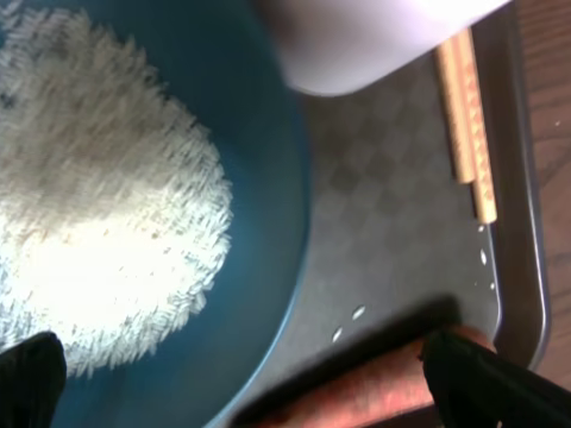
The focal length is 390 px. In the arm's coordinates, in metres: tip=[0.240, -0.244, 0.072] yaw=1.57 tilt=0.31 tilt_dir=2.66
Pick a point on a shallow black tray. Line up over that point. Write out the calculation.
Shallow black tray: pixel (399, 241)
Spot straight below the gripper: (215, 265)
Gap right in the picture ≈ 0.087 m
Gap up in the picture ≈ 0.005 m
Picture right, in the arm's axes = (cos(yaw), sin(yaw)) = (cos(1.57), sin(1.57)) = (0.001, 1.000)
Picture up, in the arm's axes = (-sin(yaw), cos(yaw)) = (-1.000, 0.001)
Move = gap right * picture right + gap up * picture up = 0.087 * (0.001, 1.000) + 0.005 * (-1.000, 0.001) = (-0.005, 0.087) m
New position = tip + move = (0.240, -0.244) + (-0.005, 0.087) = (0.235, -0.157) m
Length of the move = sqrt((-0.005)^2 + 0.087^2) = 0.087 m
Lined up already (within 0.02 m)? 0.087 >= 0.02, so no
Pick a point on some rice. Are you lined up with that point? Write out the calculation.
Rice: pixel (76, 208)
Spot straight below the gripper: (215, 265)
Gap right in the picture ≈ -0.056 m
Gap up in the picture ≈ 0.024 m
Picture right, in the arm's axes = (cos(yaw), sin(yaw)) = (cos(1.57), sin(1.57)) = (0.001, 1.000)
Picture up, in the arm's axes = (-sin(yaw), cos(yaw)) = (-1.000, 0.001)
Move = gap right * picture right + gap up * picture up = -0.056 * (0.001, 1.000) + 0.024 * (-1.000, 0.001) = (-0.024, -0.056) m
New position = tip + move = (0.240, -0.244) + (-0.024, -0.056) = (0.216, -0.300) m
Length of the move = sqrt((-0.024)^2 + (-0.056)^2) = 0.061 m
Lined up (within 0.02 m)? 0.061 >= 0.02, so no
